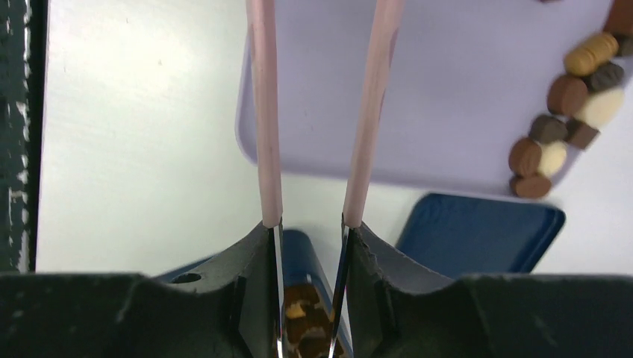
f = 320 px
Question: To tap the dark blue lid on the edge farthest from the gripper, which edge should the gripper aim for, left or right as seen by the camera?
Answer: Right.

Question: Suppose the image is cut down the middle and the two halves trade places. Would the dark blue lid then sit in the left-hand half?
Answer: Yes.

